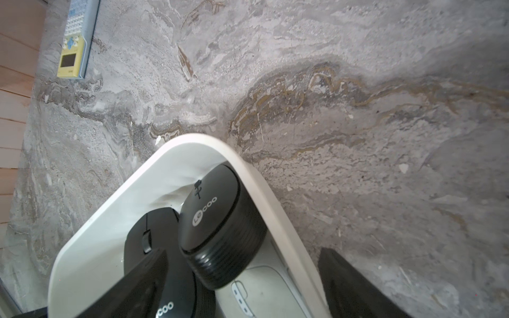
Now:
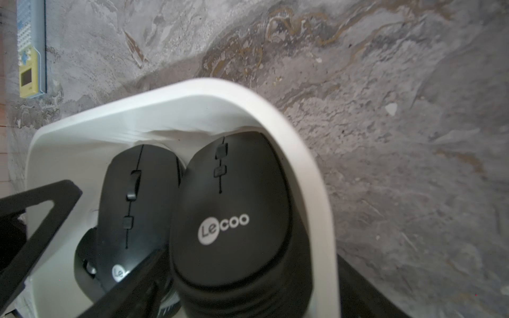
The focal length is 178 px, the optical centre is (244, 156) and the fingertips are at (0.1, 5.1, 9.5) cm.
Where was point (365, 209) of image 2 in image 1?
[372, 243]
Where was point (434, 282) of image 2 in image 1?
[420, 311]
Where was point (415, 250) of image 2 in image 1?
[408, 282]
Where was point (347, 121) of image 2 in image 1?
[367, 169]
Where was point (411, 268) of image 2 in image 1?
[403, 296]
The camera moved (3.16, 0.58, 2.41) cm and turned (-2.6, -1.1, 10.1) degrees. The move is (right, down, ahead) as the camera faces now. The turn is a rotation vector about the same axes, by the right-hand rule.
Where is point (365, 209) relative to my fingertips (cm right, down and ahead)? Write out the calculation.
Same point in image 1: (372, 243)
Lens distortion: small
Without the rotation = (372, 243) rotated by (2.6, 1.1, -10.1) degrees = (387, 211)
Disparity in x = 387 − 365 = 22 px
Pixels from centre = 387 − 244 = 143 px
Depth = (focal length × move right − pixels from centre × move ahead) ÷ disparity = (178 × 3.16 − 143 × 2.41) ÷ 22 = (562.48 − 344.63) ÷ 22 = 217.85 ÷ 22 = 9.9 cm
Right of the camera = (x − centre x) × depth ÷ focal length = (365 − 244) × 9.9 ÷ 178 = 6.7 cm
Down from the camera = (y − centre y) × depth ÷ focal length = (209 − 156) × 9.9 ÷ 178 = 2.9 cm
Offset = (right, down, depth) − fingertips = (6.7, 2.9, 9.9) − (0.1, 5.1, 9.5) = (6.6, -2.2, 0.4) cm
Between the fingers? no
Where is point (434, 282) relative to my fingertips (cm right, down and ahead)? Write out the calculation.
Same point in image 1: (420, 311)
Lens distortion: small, but non-square pixels can throw off triangulation
Estimated depth ≈ 8.6 cm
Right of the camera ≈ 9.3 cm
Down from the camera ≈ 5.7 cm
Offset = (right, down, depth) − fingertips = (9.3, 5.7, 8.6) − (0.1, 5.1, 9.5) = (9.2, 0.6, -0.9) cm
Between the fingers? no
